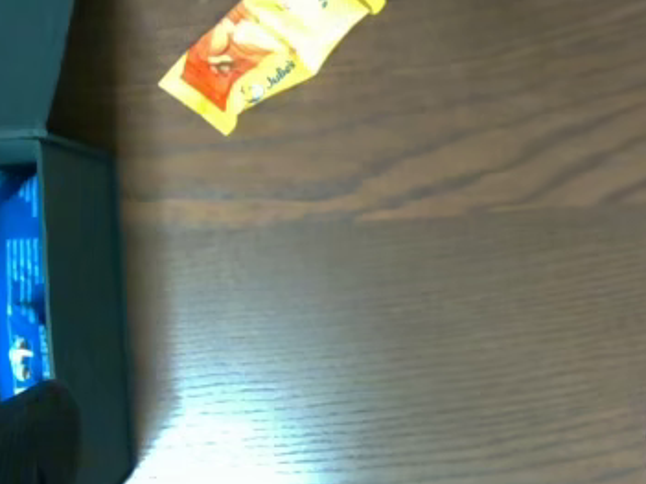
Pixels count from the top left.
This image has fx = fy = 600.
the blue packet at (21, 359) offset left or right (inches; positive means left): 7
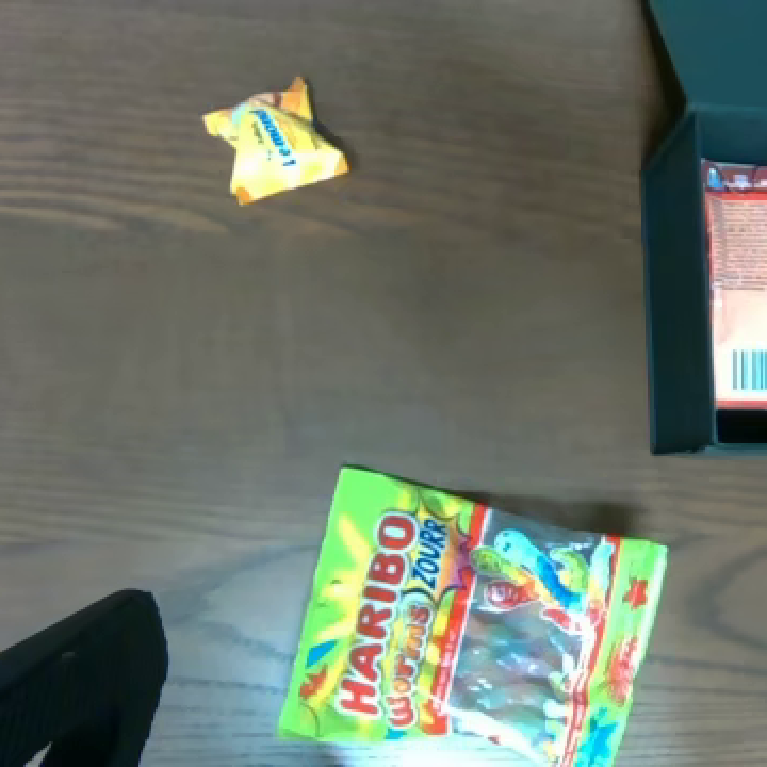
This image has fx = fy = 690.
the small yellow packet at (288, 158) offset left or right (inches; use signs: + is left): 4
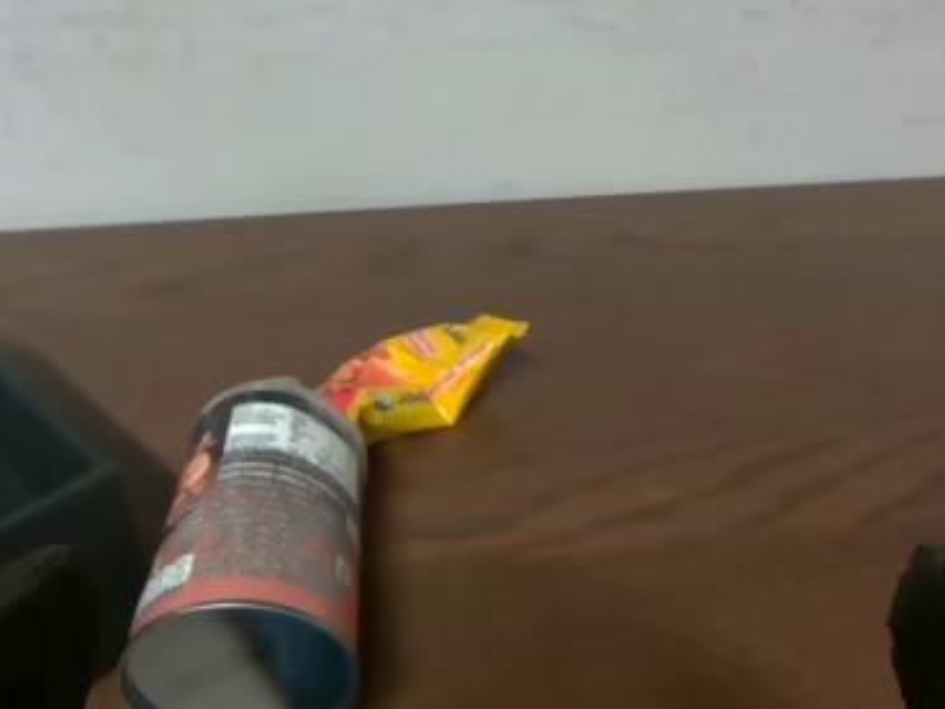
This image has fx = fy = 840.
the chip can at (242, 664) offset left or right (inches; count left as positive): 3
